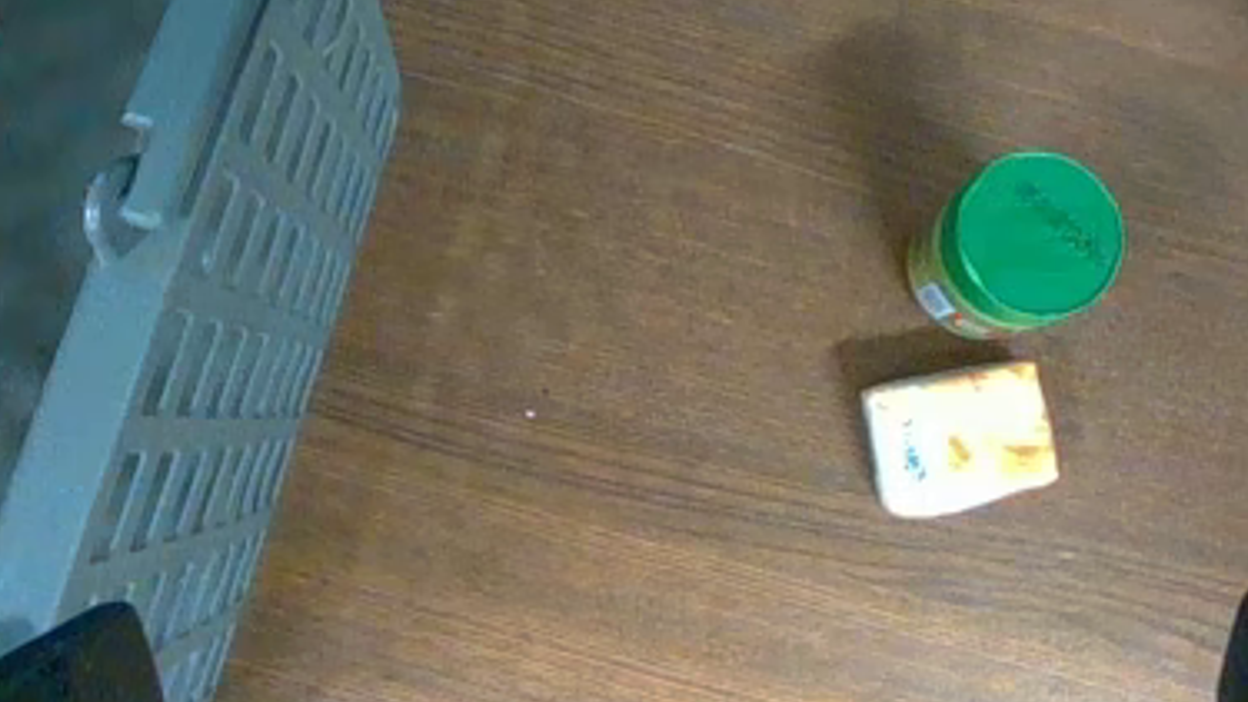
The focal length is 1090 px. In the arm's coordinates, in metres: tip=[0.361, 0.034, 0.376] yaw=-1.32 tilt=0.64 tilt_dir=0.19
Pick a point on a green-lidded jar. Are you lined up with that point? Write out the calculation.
Green-lidded jar: pixel (1016, 254)
Going straight down, the gripper lands at: (653, 514)
Offset right in the image ~ 0.139 m
Offset up in the image ~ 0.102 m
Image right, in the arm's axes = (cos(yaw), sin(yaw)) = (cos(-1.32), sin(-1.32)) = (0.248, -0.969)
Image up, in the arm's axes = (-sin(yaw), cos(yaw)) = (0.969, 0.248)
Move = offset right * image right + offset up * image up = 0.139 * (0.248, -0.969) + 0.102 * (0.969, 0.248) = (0.133, -0.109) m
Target = tip + move = (0.361, 0.034) + (0.133, -0.109) = (0.494, -0.075) m
Distance to move = sqrt(0.133**2 + (-0.109)**2) = 0.172 m
Lined up (within 0.02 m)? 0.172 >= 0.02, so no
